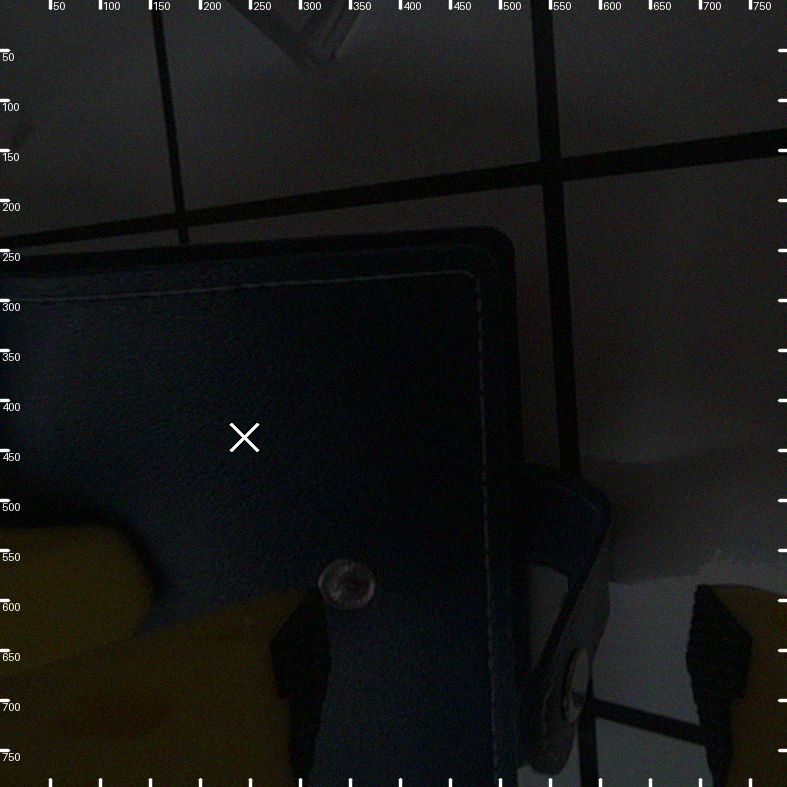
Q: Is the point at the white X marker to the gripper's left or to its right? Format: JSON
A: {"answer": "left"}
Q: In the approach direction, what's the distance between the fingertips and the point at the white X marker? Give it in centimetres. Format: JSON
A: {"answer_cm": 2.2}
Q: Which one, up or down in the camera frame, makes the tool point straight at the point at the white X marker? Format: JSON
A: {"answer": "up"}
